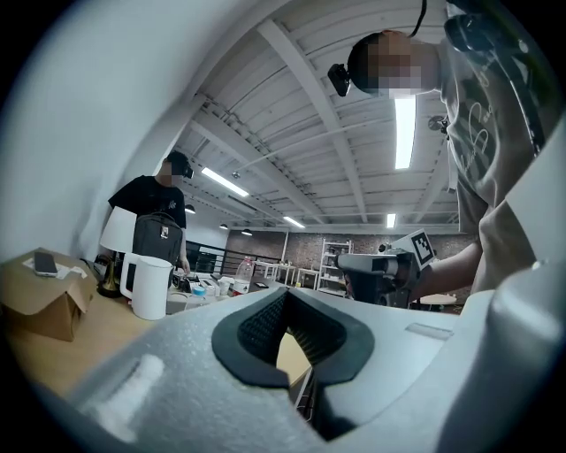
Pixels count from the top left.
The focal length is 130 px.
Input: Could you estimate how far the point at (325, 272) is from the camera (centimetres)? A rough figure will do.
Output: 453 cm, roughly.
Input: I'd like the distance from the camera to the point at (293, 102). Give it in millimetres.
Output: Estimated at 1449 mm.
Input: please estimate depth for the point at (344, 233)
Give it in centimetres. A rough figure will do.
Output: Looks like 470 cm.
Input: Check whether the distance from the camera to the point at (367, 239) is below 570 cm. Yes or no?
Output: yes
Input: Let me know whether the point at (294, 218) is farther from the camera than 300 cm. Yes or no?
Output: yes
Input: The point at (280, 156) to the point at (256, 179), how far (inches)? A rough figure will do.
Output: That's roughly 47 in.
